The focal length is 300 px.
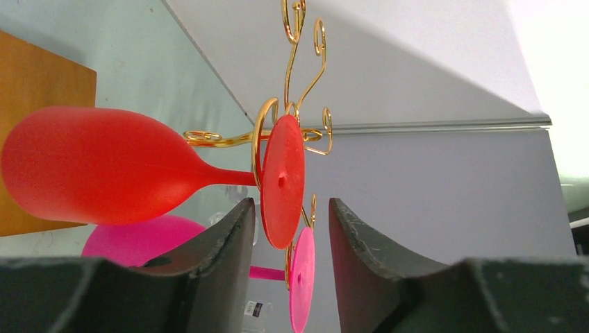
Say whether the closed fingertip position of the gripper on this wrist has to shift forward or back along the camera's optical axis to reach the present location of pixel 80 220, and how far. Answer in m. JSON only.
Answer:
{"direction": "forward", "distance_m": 0.033}

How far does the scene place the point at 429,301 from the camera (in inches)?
1.66

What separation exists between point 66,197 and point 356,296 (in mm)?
173

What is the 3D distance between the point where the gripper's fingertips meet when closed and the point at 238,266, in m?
0.06

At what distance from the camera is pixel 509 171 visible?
0.89 meters

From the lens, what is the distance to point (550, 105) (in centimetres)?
83.9

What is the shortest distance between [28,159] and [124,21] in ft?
1.38

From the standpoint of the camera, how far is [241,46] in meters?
0.71

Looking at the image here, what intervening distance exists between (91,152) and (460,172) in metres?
0.99

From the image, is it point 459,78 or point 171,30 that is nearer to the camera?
point 171,30

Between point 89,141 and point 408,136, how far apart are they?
976 mm

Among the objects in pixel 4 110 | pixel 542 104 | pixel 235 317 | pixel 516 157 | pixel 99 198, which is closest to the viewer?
pixel 235 317

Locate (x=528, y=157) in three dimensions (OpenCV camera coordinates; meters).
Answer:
(0.703, -0.031, 0.895)

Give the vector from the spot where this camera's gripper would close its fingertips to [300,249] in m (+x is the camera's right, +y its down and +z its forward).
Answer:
(0.005, 0.040, 0.059)

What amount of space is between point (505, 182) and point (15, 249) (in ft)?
3.59

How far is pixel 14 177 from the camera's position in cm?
17.1

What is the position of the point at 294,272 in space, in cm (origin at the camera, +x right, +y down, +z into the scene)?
(-0.1, 6.9, 19.7)

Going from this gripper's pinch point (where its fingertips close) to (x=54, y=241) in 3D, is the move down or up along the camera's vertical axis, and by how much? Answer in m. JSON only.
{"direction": "down", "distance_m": 0.076}

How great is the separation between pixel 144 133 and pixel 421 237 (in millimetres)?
881

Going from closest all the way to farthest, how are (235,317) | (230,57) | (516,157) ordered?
1. (235,317)
2. (230,57)
3. (516,157)

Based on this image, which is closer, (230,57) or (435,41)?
(435,41)

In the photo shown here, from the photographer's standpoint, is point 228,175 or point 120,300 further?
point 228,175

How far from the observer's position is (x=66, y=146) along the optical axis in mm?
166

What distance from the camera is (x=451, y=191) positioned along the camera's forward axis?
0.91m

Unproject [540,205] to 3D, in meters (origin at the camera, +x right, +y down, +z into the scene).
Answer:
(0.698, 0.108, 0.845)

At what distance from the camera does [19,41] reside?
1.054 ft

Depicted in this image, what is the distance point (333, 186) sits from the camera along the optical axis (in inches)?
39.64
